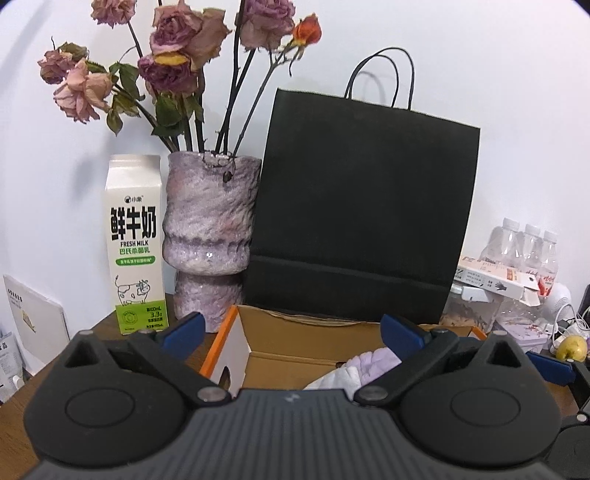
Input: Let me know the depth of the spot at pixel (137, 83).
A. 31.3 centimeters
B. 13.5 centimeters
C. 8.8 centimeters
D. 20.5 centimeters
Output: A. 31.3 centimeters
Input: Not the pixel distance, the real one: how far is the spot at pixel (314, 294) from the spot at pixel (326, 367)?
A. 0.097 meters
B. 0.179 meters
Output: A. 0.097 meters
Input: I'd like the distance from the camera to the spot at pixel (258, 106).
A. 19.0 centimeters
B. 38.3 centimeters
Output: B. 38.3 centimeters
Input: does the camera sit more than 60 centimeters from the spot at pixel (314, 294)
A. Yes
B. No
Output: B. No
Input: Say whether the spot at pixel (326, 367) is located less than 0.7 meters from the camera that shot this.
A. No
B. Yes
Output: B. Yes
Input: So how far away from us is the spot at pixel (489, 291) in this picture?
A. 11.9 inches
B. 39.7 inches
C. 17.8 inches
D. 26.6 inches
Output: A. 11.9 inches
